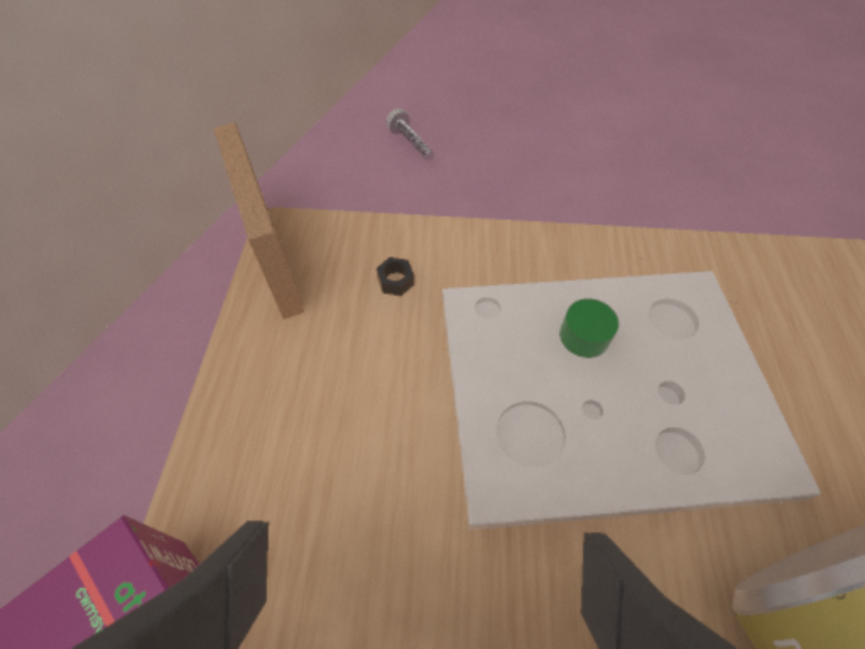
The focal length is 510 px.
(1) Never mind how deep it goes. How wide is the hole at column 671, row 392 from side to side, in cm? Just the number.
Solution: 1.1
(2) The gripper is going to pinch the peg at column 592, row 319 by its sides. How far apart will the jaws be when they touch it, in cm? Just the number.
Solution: 2.2
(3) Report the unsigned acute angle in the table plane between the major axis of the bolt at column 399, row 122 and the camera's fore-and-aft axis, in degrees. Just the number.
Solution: 32
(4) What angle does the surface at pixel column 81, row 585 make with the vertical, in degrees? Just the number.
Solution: 90
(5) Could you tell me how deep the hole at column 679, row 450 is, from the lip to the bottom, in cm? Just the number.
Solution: 0.5
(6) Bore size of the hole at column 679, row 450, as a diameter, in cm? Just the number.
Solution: 1.8
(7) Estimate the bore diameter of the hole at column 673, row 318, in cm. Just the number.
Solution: 2.2
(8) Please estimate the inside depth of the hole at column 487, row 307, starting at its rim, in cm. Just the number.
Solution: 0.3
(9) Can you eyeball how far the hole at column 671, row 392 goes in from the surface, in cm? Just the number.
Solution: 0.6
